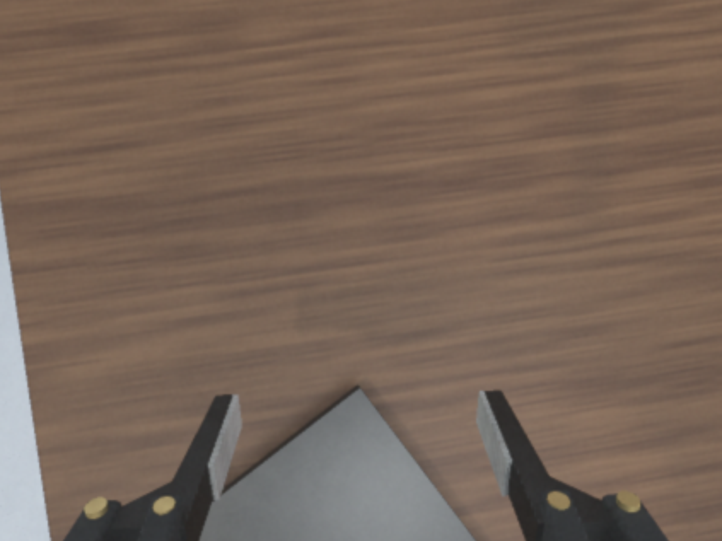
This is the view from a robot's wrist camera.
Based on this photo, what's the distance between pixel <55, 294> and the tile at <338, 526>? (in centimeters)
=> 15.6
Estimate the distance between the camera and pixel <599, 465>. (in centimeters)
=> 24.3
depth from camera for pixel <531, 326>
(in centimeters)
=> 24.2
Is the tile at <338, 526> out past 36cm from the camera? True or false?
=> False.
